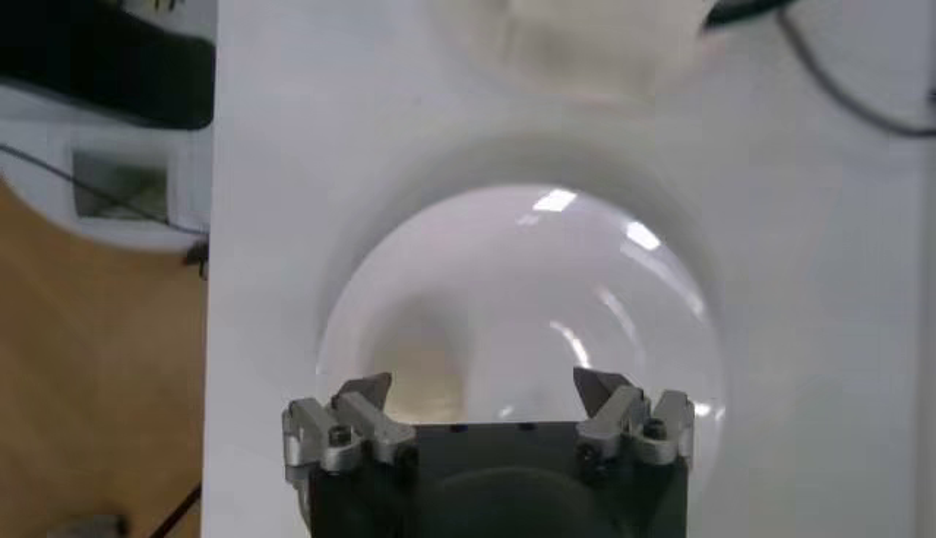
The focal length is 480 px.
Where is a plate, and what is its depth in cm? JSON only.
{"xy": [519, 293], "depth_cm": 39.0}
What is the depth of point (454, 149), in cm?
39.3
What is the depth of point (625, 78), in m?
0.398
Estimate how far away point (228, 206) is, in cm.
38.2
